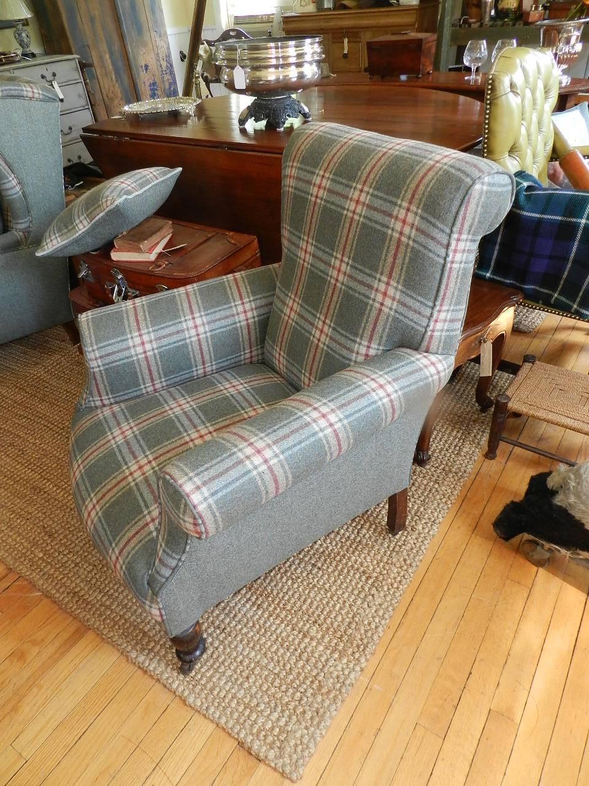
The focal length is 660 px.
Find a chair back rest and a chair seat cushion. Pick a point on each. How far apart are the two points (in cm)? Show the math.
Chair back rest: pixel (375, 249), depth ≈ 141.8 cm
Chair seat cushion: pixel (145, 451), depth ≈ 146.6 cm
Difference across the image ≈ 66.8 cm
Depth difference = 146.6 - 141.8 = 4.8 cm
Total distance = sqrt(difference across the image^2 + depth difference^2) = sqrt(66.8^2 + 4.8^2) = 67.0 cm
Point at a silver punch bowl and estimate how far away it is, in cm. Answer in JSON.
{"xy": [271, 75], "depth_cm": 198.6}
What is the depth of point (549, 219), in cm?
170.1
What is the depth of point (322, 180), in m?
1.51
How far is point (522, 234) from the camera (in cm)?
177.3
